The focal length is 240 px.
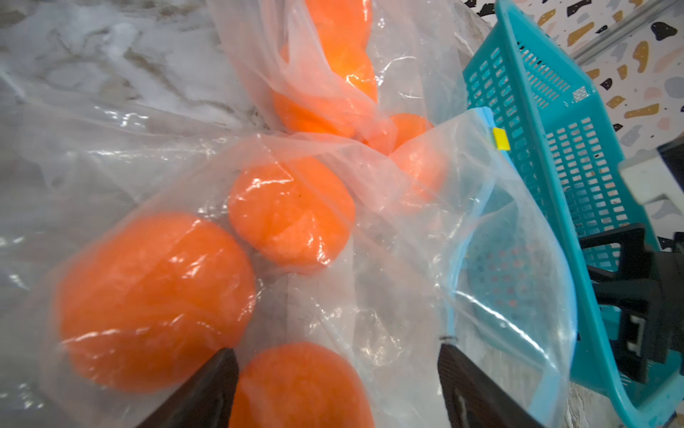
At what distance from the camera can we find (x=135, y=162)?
14.2 cm

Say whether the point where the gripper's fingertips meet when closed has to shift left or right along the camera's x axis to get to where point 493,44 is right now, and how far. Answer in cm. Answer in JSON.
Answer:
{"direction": "right", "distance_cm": 15.1}

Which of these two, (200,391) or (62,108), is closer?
(200,391)

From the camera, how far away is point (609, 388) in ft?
0.476

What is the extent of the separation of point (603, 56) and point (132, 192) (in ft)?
3.265

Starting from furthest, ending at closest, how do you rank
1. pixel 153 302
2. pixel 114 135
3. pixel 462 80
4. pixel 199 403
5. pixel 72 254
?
pixel 462 80 > pixel 114 135 > pixel 72 254 > pixel 153 302 > pixel 199 403

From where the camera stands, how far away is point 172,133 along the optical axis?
0.156 metres

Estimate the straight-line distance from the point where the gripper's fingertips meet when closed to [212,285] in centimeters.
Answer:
5.9

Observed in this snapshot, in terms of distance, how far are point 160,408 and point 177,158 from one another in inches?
5.30

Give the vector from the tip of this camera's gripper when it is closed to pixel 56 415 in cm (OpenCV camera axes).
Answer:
(-12.4, 2.9, 1.0)

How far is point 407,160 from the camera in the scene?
15.7 centimetres

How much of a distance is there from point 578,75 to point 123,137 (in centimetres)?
51.2

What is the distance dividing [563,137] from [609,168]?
0.238 ft

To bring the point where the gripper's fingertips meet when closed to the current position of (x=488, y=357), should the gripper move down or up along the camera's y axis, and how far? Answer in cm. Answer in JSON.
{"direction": "down", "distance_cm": 8.2}

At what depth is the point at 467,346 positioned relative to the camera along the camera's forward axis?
0.790ft

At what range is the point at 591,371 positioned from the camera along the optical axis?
0.521ft

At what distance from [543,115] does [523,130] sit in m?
0.263

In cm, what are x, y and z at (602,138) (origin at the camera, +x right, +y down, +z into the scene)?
(37.6, -11.3, 34.0)

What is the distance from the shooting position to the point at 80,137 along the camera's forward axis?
133 mm

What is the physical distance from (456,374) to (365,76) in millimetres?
152

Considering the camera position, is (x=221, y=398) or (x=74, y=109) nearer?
(x=221, y=398)

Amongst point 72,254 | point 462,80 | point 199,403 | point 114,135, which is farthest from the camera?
point 462,80

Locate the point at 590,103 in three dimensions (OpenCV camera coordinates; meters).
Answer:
(0.367, -0.163, 0.348)

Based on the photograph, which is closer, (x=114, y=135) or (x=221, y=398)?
(x=221, y=398)

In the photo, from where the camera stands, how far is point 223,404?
0.272 ft

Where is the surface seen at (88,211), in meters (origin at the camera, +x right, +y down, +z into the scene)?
(-0.132, -0.006, 0.127)

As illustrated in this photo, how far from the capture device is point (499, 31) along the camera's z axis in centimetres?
22.6
